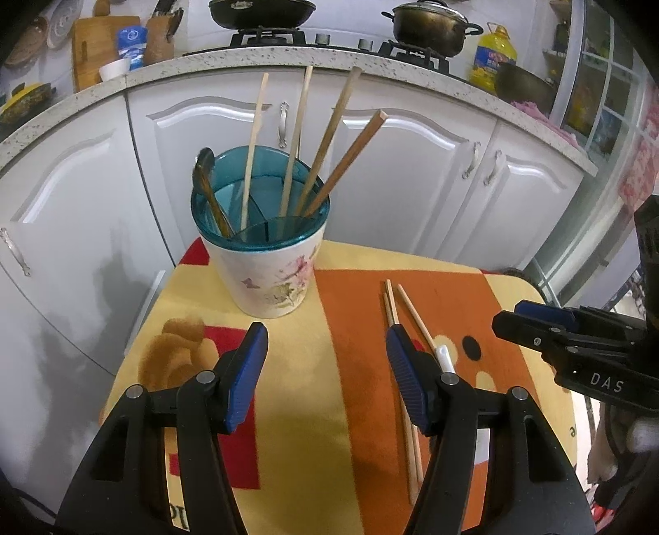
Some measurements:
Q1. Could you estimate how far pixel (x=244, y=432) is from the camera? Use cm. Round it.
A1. ~18 cm

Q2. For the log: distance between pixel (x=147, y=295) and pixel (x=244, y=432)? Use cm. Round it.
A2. ~69 cm

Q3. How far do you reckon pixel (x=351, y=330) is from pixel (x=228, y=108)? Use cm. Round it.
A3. ~51 cm

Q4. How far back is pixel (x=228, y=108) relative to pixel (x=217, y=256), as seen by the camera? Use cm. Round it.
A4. ~25 cm

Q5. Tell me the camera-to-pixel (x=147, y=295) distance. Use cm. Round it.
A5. ~66 cm

